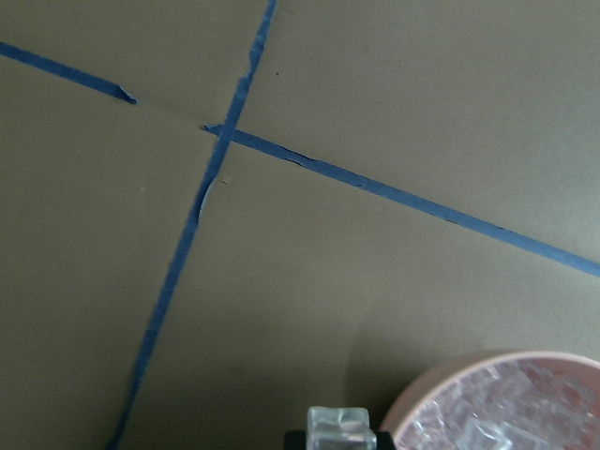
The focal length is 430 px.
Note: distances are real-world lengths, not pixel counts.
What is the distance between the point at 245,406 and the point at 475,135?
0.923ft

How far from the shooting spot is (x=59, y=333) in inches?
13.17

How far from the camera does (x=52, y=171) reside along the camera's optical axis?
0.337 m

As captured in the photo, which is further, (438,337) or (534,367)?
(438,337)

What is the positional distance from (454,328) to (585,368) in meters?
0.096

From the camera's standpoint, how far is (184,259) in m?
0.339

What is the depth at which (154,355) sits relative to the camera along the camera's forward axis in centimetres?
33.6

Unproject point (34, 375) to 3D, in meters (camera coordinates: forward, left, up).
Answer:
(0.333, 0.206, -0.117)

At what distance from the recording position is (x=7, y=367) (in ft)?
1.090

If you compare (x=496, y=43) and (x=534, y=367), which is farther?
(x=496, y=43)

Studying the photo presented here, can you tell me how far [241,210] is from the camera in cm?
34.1

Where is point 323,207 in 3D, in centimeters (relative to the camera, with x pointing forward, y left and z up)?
(34.3, -1.8, 1.3)

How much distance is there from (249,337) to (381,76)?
0.231 metres

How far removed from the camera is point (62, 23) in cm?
34.0

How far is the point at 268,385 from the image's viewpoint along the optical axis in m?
0.338

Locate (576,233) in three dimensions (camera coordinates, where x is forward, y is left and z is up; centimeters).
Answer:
(34.9, -22.2, -0.8)

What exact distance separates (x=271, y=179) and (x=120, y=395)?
204mm

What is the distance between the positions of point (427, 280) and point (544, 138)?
14.9cm

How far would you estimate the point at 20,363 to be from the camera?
1.092 feet

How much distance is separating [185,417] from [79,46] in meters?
0.302
